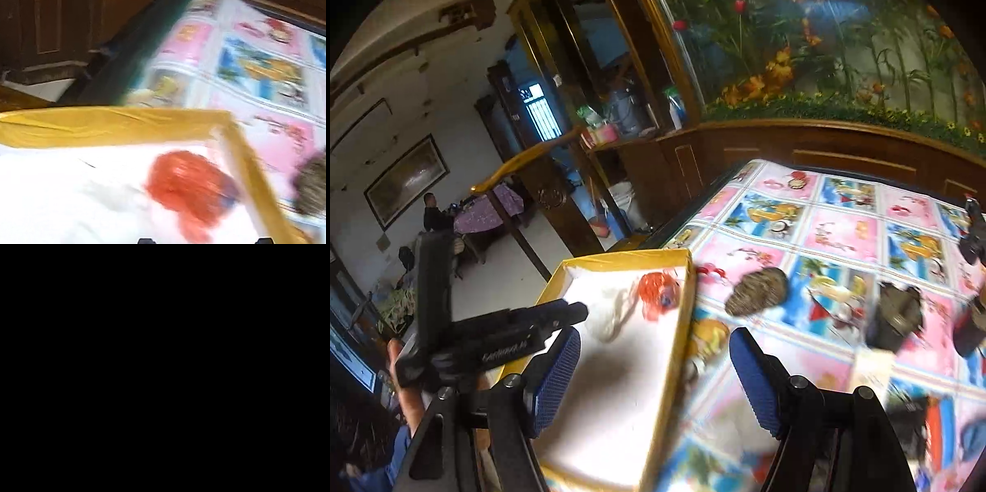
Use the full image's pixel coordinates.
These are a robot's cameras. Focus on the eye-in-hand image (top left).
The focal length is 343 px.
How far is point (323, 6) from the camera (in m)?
1.160
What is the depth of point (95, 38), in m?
1.406
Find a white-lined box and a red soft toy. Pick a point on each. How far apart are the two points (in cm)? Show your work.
White-lined box: at (74, 129), depth ≈ 24.2 cm
Red soft toy: at (190, 189), depth ≈ 23.6 cm
Offset in the image plane ≈ 9.8 cm
Depth offset = 24.2 − 23.6 = 0.6 cm
Total distance = √(offset in the image plane² + depth offset²) = √(9.8² + 0.6²) = 9.8 cm
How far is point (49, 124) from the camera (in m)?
0.231
